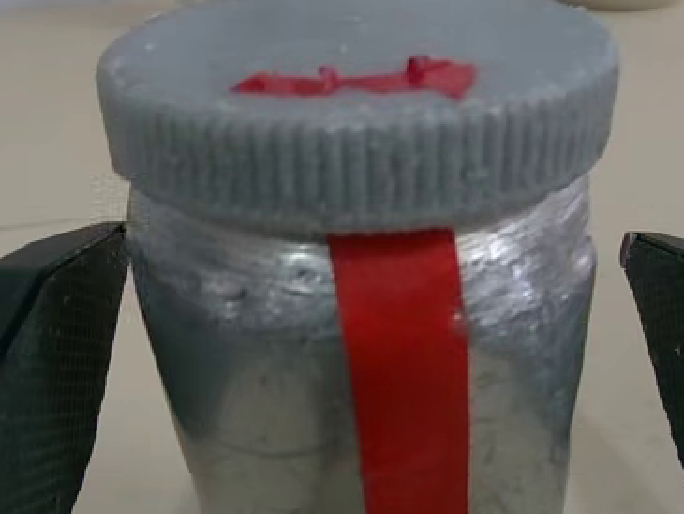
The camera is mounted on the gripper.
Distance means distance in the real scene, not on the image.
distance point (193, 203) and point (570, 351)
0.040m
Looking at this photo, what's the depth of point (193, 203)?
0.063m
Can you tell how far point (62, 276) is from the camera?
0.075m
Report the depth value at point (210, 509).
0.082m
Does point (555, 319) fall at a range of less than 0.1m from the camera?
yes
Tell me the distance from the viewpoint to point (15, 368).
0.065m
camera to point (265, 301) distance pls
0.064m
